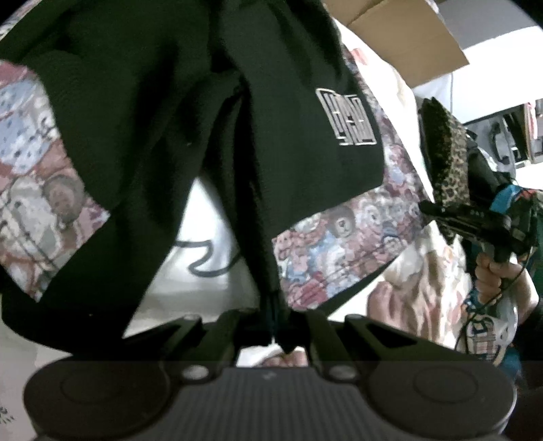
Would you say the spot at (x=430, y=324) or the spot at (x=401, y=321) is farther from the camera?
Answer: My answer is the spot at (x=430, y=324).
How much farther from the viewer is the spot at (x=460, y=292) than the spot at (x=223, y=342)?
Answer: About 16.4 inches further away.
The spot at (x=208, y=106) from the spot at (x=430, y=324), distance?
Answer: About 20.2 inches, straight-line.
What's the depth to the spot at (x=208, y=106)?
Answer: 6.1 inches or so.
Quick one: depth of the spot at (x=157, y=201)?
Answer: Somewhere near 5.7 inches.
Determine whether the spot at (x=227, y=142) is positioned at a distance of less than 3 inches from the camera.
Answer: no
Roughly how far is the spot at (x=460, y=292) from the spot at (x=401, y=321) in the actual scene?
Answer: About 13.3 inches, straight-line.
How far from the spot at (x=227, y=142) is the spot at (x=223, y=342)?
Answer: Somewhere around 5.5 inches.
